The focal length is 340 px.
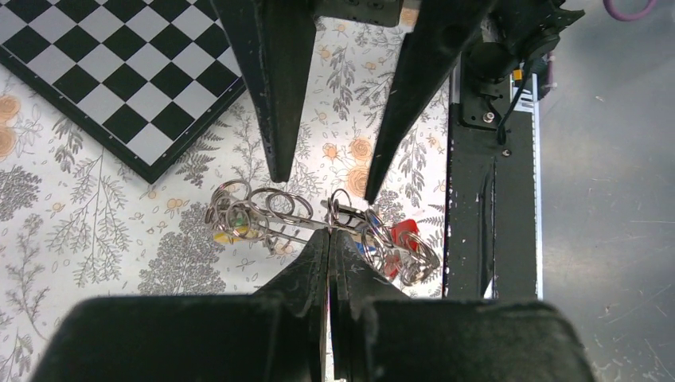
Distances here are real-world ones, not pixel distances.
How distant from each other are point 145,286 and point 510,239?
17.06 inches

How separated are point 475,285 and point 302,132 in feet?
0.931

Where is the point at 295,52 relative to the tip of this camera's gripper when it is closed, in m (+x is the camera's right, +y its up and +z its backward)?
(-0.015, 0.075, 0.013)

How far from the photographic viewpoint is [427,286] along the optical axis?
1.340 ft

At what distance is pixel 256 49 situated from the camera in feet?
0.367

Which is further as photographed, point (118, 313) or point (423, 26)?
point (423, 26)

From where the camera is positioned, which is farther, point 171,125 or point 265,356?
point 171,125

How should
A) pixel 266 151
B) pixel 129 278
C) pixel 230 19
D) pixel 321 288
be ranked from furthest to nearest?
pixel 129 278 > pixel 266 151 > pixel 230 19 > pixel 321 288

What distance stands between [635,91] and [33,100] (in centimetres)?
81.3

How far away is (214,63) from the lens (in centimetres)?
40.6

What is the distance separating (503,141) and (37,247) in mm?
559

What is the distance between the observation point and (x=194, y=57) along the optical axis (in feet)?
1.323

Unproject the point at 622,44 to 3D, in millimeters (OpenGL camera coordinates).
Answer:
(446, 237, -534)

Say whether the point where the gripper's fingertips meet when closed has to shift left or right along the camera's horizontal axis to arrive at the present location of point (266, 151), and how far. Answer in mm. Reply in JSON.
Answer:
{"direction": "left", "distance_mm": 28}

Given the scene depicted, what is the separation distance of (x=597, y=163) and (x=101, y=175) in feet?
2.099

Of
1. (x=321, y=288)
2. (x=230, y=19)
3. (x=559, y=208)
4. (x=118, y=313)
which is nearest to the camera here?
(x=118, y=313)

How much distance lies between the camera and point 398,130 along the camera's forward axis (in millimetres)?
120

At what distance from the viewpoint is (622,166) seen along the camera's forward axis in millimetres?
484

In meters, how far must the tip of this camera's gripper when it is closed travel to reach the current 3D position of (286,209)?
0.261

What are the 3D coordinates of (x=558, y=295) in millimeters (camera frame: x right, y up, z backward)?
(277, -127, -428)

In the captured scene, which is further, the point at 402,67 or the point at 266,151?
the point at 266,151

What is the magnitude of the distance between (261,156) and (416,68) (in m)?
0.330

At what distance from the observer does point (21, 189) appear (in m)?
0.365

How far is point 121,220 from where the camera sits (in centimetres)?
37.3

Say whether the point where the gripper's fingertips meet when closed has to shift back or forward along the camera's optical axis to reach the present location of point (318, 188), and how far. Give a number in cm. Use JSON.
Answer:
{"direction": "forward", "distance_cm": 26.5}

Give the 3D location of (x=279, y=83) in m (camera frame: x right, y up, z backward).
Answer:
(-0.022, 0.041, -0.126)

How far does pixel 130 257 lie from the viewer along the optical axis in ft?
1.203
